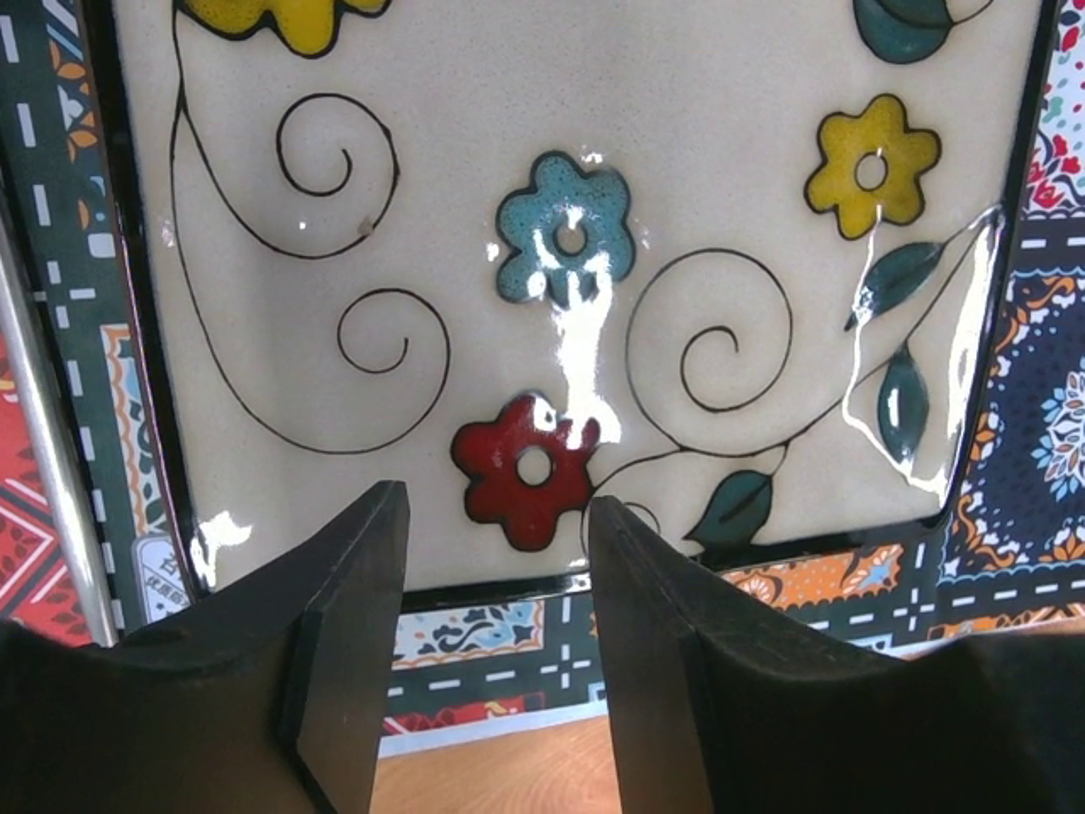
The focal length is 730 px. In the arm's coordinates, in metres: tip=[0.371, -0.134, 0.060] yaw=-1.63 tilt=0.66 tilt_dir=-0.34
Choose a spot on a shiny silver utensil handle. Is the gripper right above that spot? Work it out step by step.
Shiny silver utensil handle: pixel (38, 389)
Where the gripper would land: (467, 456)
Error right in the image: about -0.096 m
Error up in the image: about 0.019 m
Image right, in the arm's axes = (cos(yaw), sin(yaw)) = (cos(-1.63), sin(-1.63)) = (-0.059, -0.998)
Image up, in the arm's axes = (-sin(yaw), cos(yaw)) = (0.998, -0.059)
Move = error right * image right + error up * image up = -0.096 * (-0.059, -0.998) + 0.019 * (0.998, -0.059) = (0.025, 0.095) m
Target = tip + move = (0.371, -0.134) + (0.025, 0.095) = (0.396, -0.039) m
Distance to move = sqrt(0.025^2 + 0.095^2) = 0.098 m
Lined up (within 0.02 m)? 0.098 >= 0.02, so no
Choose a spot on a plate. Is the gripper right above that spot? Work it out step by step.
Plate: pixel (567, 253)
Where the gripper would land: (467, 456)
Error right in the image: about 0.024 m
Error up in the image: about 0.050 m
Image right, in the arm's axes = (cos(yaw), sin(yaw)) = (cos(-1.63), sin(-1.63)) = (-0.059, -0.998)
Image up, in the arm's axes = (-sin(yaw), cos(yaw)) = (0.998, -0.059)
Move = error right * image right + error up * image up = 0.024 * (-0.059, -0.998) + 0.050 * (0.998, -0.059) = (0.048, -0.027) m
Target = tip + move = (0.371, -0.134) + (0.048, -0.027) = (0.419, -0.161) m
Distance to move = sqrt(0.048^2 + (-0.027)^2) = 0.055 m
Lined up (within 0.02 m)? 0.055 >= 0.02, so no
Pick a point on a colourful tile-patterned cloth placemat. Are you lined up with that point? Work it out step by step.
Colourful tile-patterned cloth placemat: pixel (1070, 538)
Where the gripper would land: (467, 456)
Error right in the image: about 0.209 m
Error up in the image: about -0.044 m
Image right, in the arm's axes = (cos(yaw), sin(yaw)) = (cos(-1.63), sin(-1.63)) = (-0.059, -0.998)
Image up, in the arm's axes = (-sin(yaw), cos(yaw)) = (0.998, -0.059)
Move = error right * image right + error up * image up = 0.209 * (-0.059, -0.998) + (-0.044) * (0.998, -0.059) = (-0.056, -0.206) m
Target = tip + move = (0.371, -0.134) + (-0.056, -0.206) = (0.315, -0.340) m
Distance to move = sqrt((-0.056)^2 + (-0.206)^2) = 0.213 m
Lined up (within 0.02 m)? 0.213 >= 0.02, so no
